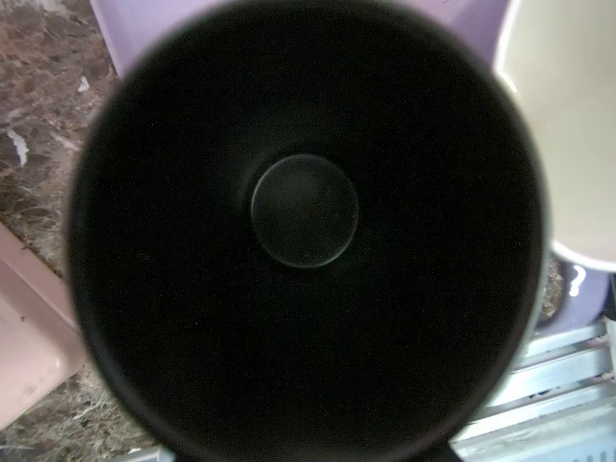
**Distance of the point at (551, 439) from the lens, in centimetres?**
18.3 centimetres

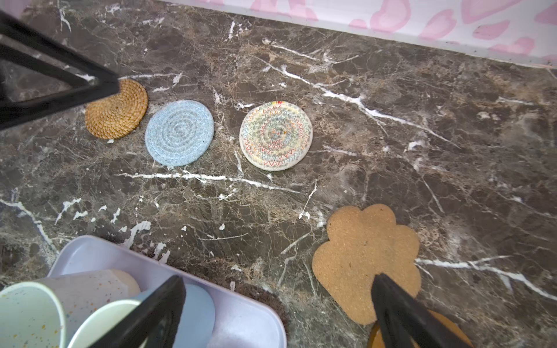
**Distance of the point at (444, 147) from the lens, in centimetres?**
26.4 centimetres

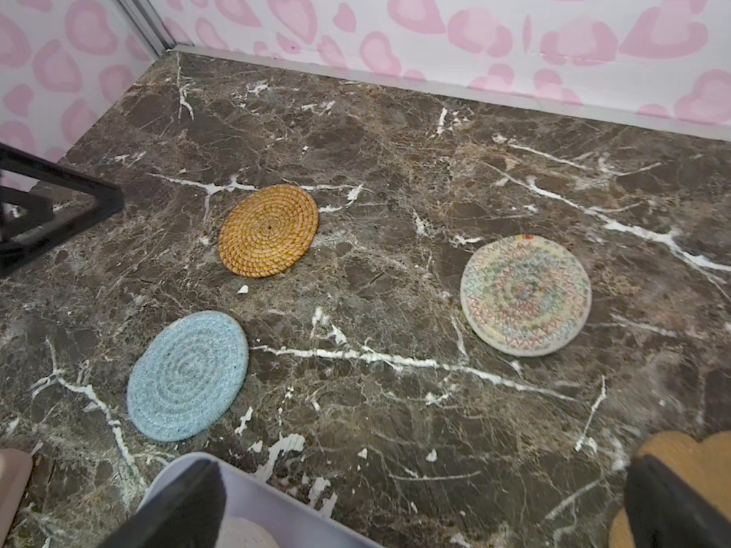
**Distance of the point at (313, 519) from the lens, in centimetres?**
31.1 centimetres

